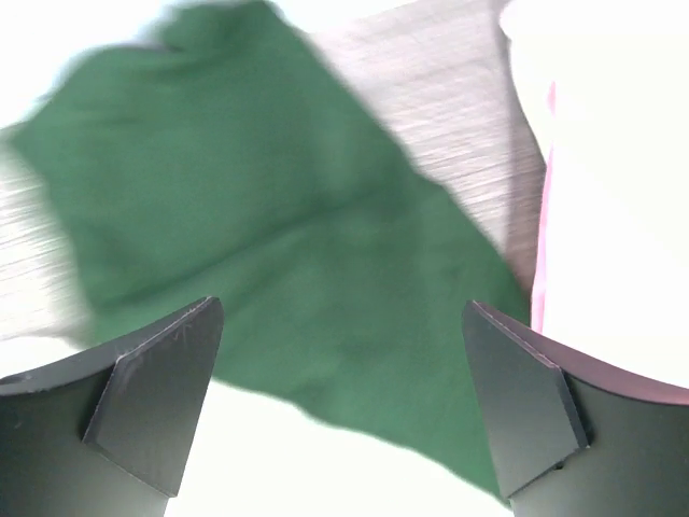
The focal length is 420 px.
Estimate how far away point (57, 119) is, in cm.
25.7
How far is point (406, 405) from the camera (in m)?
0.237
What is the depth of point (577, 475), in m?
0.075
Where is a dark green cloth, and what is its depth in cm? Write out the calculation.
Pixel: (209, 164)
Edge pixels: (82, 64), (477, 484)
Size in the image = √((477 - 82)² + (484 - 64)²) = 577 px
True size ≈ 33.1 cm
Depth = focal length × true size / size in the image = 420 × 33.1 / 577 = 24.1 cm
